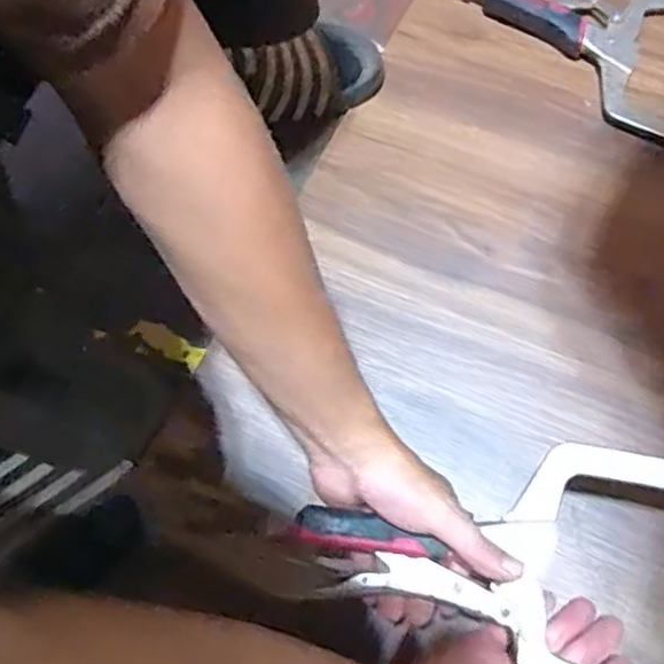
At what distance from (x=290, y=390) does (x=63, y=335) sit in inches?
11.94

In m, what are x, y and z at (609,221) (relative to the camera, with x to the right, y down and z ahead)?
(0.250, -0.099, 0.604)

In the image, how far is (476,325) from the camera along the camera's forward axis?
0.584 meters

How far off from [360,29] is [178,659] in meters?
0.610

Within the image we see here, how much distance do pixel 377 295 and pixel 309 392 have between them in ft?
0.731

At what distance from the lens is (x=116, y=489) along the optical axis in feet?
1.815

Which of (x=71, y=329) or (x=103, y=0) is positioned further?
(x=71, y=329)

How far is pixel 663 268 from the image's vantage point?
1.895 ft

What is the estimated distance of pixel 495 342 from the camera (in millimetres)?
578

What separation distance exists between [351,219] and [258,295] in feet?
0.906

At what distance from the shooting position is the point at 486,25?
70.4 cm

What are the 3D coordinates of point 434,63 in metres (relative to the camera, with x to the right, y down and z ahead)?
(0.105, -0.273, 0.693)

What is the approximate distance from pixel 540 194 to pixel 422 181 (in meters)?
0.109

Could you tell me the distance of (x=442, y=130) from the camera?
25.85 inches

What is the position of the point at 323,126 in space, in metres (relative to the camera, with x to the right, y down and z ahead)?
(-0.007, -0.203, 0.683)

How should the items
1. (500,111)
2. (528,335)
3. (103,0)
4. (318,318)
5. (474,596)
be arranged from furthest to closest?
1. (500,111)
2. (528,335)
3. (474,596)
4. (318,318)
5. (103,0)

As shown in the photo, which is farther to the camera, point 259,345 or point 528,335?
point 528,335

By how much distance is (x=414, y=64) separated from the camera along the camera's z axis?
0.694 meters

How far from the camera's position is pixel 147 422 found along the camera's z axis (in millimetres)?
594

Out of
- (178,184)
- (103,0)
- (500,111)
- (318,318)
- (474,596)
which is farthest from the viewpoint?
(500,111)

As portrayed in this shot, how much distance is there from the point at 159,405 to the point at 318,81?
0.334m

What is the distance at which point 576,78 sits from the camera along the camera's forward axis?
66.0 centimetres

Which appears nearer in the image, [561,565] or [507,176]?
[561,565]
